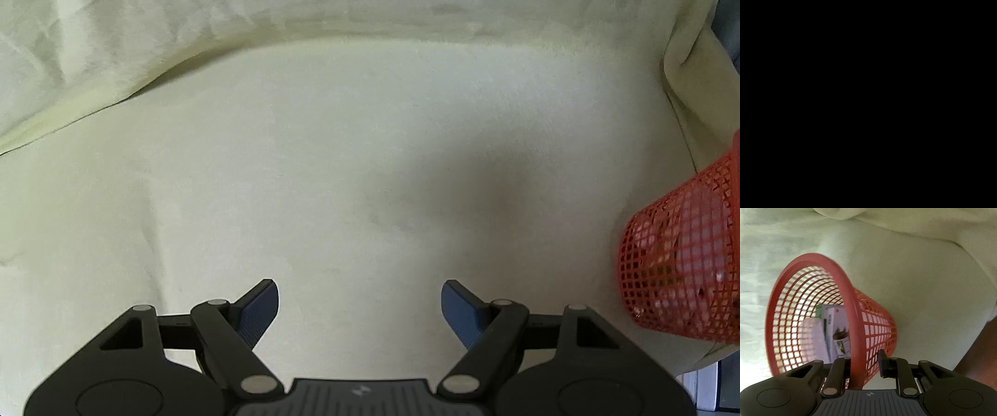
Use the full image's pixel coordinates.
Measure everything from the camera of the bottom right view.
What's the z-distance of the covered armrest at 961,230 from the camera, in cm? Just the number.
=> 17.1
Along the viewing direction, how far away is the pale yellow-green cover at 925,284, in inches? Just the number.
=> 9.1
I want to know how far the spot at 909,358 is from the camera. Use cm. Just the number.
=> 26.7
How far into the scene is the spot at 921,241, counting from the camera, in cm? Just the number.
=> 22.8
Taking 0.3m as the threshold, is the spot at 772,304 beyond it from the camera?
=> no
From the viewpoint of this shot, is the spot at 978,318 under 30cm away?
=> yes
